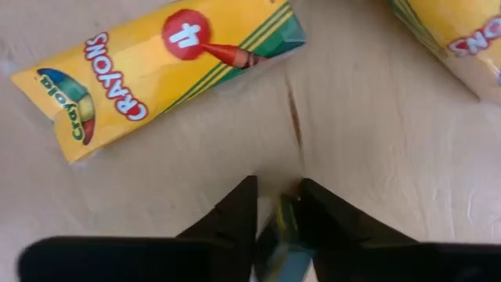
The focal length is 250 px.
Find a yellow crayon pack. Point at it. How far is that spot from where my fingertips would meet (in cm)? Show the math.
Where the fingertips would meet: at (276, 187), depth: about 11.0 cm
Yellow crayon pack: at (102, 88), depth: about 8.3 cm
Forward = object depth - fingertip depth = 8.3 - 11.0 = -2.7 cm
Right of the fingertips: about -6.0 cm
Down from the fingertips: about -3.7 cm
Distance = sqrt(forward^2 + right^2 + down^2) = sqrt((-2.7)^2 + (-6.0)^2 + (-3.7)^2) = 7.5 cm
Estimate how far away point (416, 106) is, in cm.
10.1
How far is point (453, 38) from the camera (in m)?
0.085
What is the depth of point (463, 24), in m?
0.082
